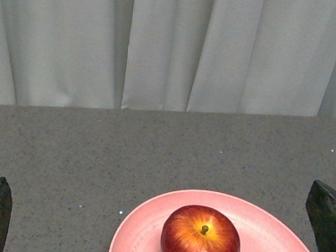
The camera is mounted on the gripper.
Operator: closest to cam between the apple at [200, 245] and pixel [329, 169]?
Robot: apple at [200, 245]
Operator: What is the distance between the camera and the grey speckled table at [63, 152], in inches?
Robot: 21.6
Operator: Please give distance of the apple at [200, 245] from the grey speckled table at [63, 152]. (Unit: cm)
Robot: 29.2
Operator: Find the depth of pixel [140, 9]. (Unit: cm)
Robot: 56.5
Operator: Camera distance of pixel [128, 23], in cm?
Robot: 60.3
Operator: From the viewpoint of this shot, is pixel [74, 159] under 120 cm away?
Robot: yes
